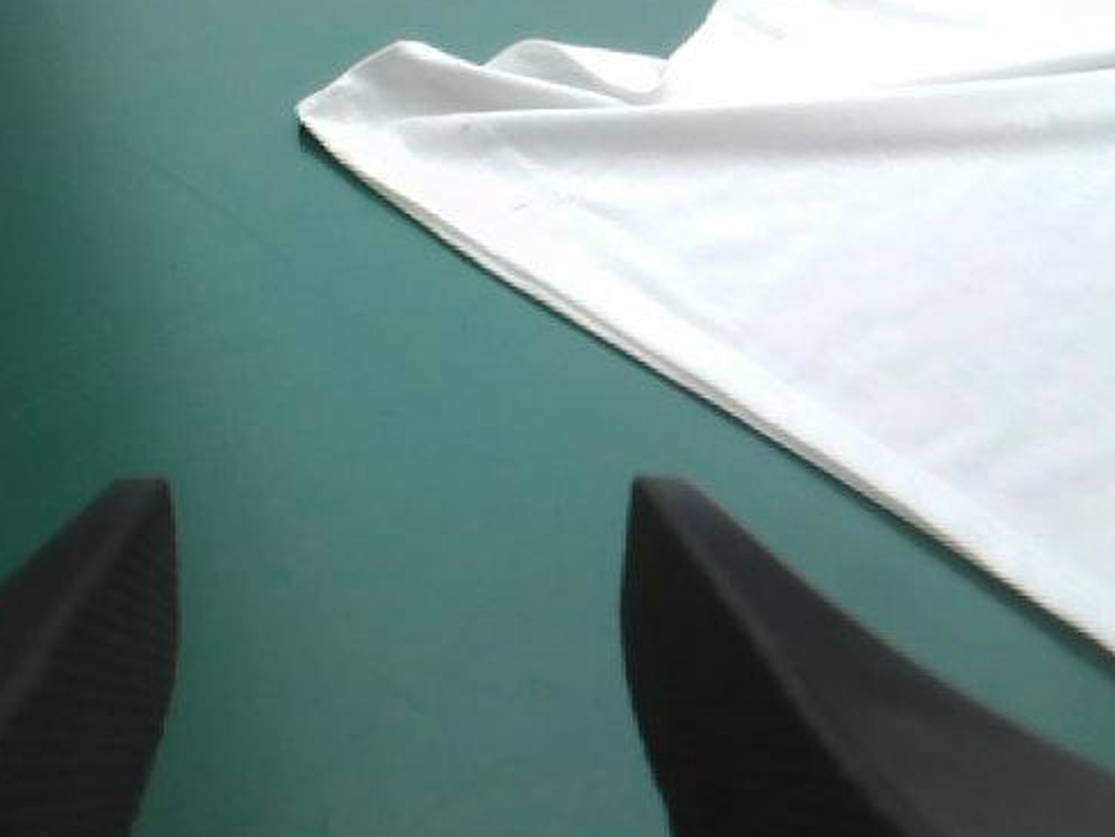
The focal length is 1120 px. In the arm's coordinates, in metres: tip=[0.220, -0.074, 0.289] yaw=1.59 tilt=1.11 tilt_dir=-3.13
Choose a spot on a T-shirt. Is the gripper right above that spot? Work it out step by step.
T-shirt: pixel (861, 224)
Where the gripper would land: below the picture
Gap right in the picture ≈ 0.197 m
Gap up in the picture ≈ 0.269 m
Picture right, in the arm's axes = (cos(yaw), sin(yaw)) = (cos(1.59), sin(1.59)) = (-0.019, 1.000)
Picture up, in the arm's axes = (-sin(yaw), cos(yaw)) = (-1.000, -0.019)
Move = gap right · picture right + gap up · picture up = 0.197 · (-0.019, 1.000) + 0.269 · (-1.000, -0.019) = (-0.273, 0.192) m
New position = tip + move = (0.220, -0.074) + (-0.273, 0.192) = (-0.053, 0.118) m
Distance to move = √((-0.273)² + 0.192²) = 0.334 m
Lined up (within 0.02 m)? 0.334 ≥ 0.02, so no
